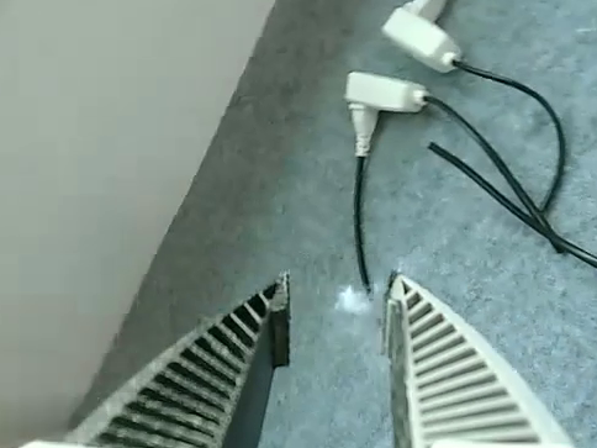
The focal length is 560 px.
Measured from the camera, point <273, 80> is 479 mm away.
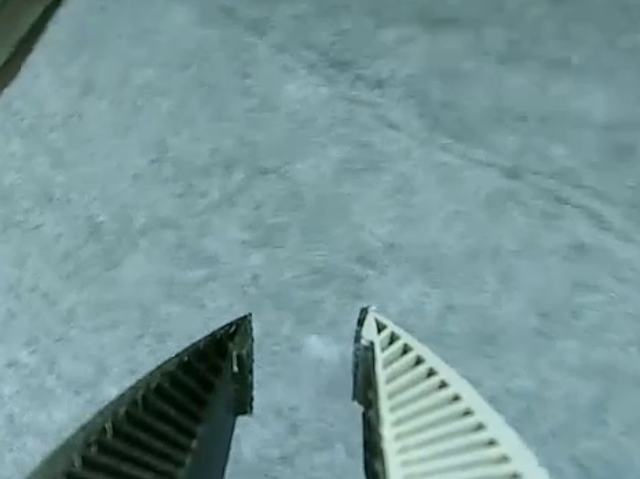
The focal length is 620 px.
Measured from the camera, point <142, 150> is 246 mm away.
